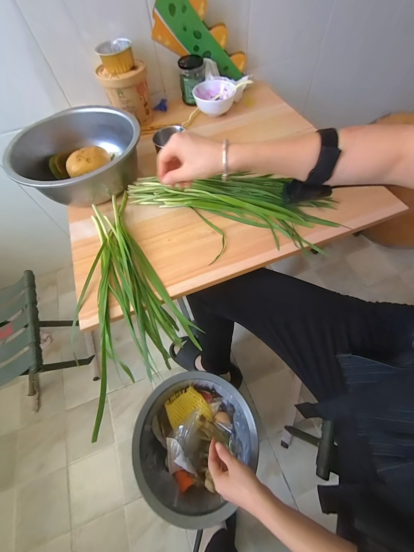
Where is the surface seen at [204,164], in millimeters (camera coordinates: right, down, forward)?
(-3, -154, 313)

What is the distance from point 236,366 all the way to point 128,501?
0.523m

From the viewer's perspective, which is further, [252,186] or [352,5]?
[352,5]

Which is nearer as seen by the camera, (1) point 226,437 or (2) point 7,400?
(1) point 226,437

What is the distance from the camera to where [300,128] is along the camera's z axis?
554 millimetres

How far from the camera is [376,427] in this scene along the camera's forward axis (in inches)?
13.69

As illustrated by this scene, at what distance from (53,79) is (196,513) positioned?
104.6 centimetres

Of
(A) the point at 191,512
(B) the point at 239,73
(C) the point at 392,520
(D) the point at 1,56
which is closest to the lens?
(C) the point at 392,520

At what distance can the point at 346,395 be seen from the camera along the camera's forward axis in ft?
1.280

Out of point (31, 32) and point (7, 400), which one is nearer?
point (31, 32)

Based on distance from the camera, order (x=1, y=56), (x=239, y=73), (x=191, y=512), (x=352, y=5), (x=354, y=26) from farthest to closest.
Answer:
(x=354, y=26), (x=352, y=5), (x=239, y=73), (x=1, y=56), (x=191, y=512)

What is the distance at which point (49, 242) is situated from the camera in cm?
96.1

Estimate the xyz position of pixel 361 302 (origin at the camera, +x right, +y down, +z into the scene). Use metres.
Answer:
(0.325, 0.057, 0.475)

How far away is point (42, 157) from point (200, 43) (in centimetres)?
48.4

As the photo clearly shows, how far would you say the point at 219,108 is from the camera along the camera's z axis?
571 millimetres

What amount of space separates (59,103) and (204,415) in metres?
0.924

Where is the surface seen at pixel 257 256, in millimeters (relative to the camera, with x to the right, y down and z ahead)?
(85, -33, 382)

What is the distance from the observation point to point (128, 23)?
0.537 m

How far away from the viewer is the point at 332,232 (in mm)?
398

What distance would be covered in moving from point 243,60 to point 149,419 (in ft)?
3.219

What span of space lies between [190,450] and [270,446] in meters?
0.322

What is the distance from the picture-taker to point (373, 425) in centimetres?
35.2

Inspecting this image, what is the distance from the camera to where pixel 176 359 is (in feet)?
2.699
